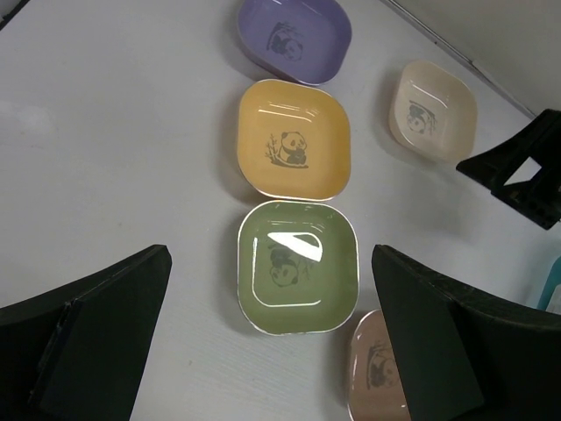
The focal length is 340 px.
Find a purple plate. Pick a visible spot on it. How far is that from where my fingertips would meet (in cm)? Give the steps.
Where the fingertips would meet: pixel (269, 252), depth ≈ 14.9 cm
Purple plate: pixel (296, 39), depth ≈ 45.9 cm
Forward = object depth - fingertip depth = 45.9 - 14.9 = 31.0 cm
Right of the fingertips ≈ 2.4 cm
Down from the fingertips ≈ -25.4 cm
Distance = sqrt(forward^2 + right^2 + down^2) = sqrt(31.0^2 + 2.4^2 + (-25.4)^2) = 40.1 cm
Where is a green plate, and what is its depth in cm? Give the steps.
Location: (296, 246)
Edge pixels: (298, 202), (298, 332)
Size in the image = 332 - 202 = 130 px
True size ≈ 14.6 cm
Distance = focal length * true size / size in the image = 340 * 14.6 / 130 = 38.2 cm
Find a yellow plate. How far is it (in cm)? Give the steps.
Location: (293, 129)
Edge pixels: (237, 136), (349, 143)
Size in the image = sqrt((349 - 237)^2 + (143 - 136)^2) = 112 px
True size ≈ 13.9 cm
Distance = focal length * true size / size in the image = 340 * 13.9 / 112 = 42.2 cm
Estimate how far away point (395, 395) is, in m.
0.42
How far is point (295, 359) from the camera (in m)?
0.39
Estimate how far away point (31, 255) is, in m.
0.32
